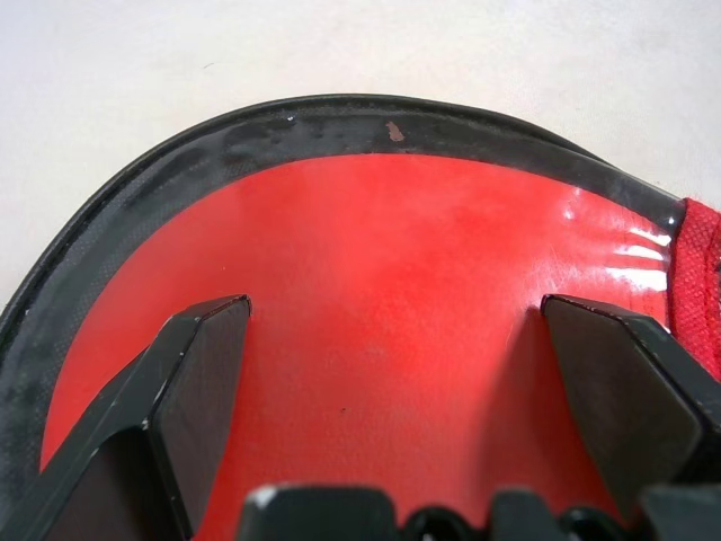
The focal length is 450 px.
Let me know whether the table tennis paddle located at (383,283) is farther from the camera than 20 centimeters. No.
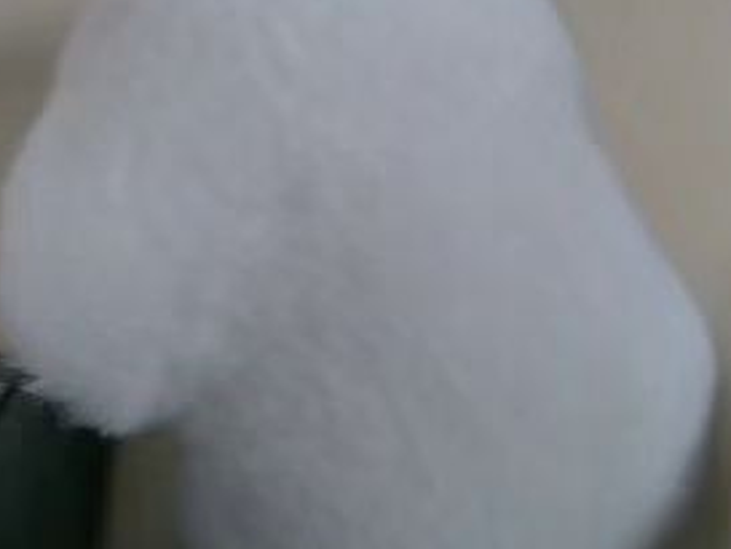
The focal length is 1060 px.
Let me know whether the white ball located at (362,287) is farther from the camera than 4 centimeters. Yes.
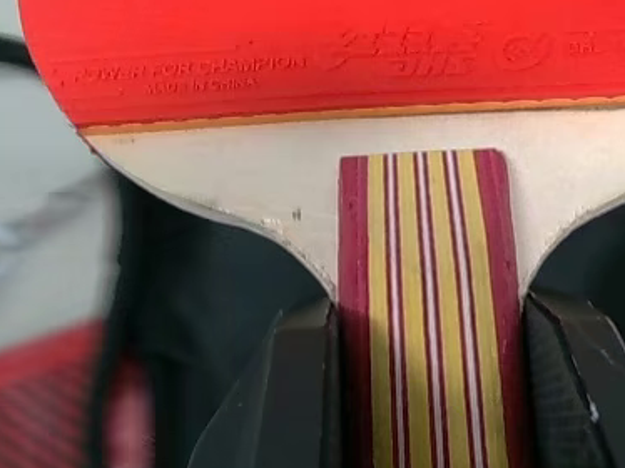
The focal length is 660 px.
Let me know whether the point at (400,152) is farther from the camera than 18 centimeters. No.
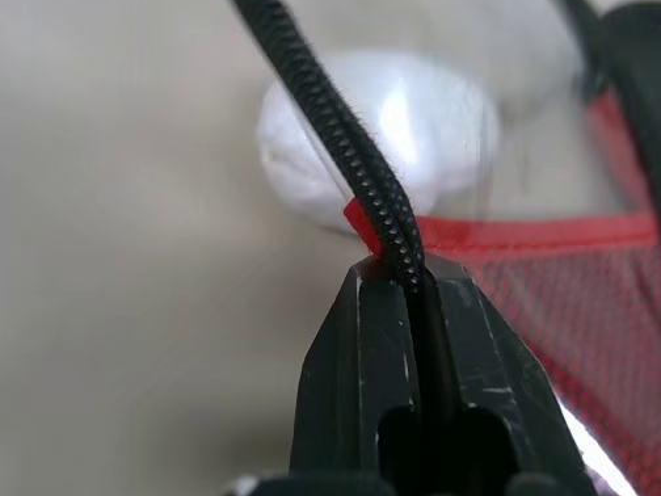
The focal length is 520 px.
Let me know whether the point at (341,125) is farther from the camera than 3 centimeters. Yes.
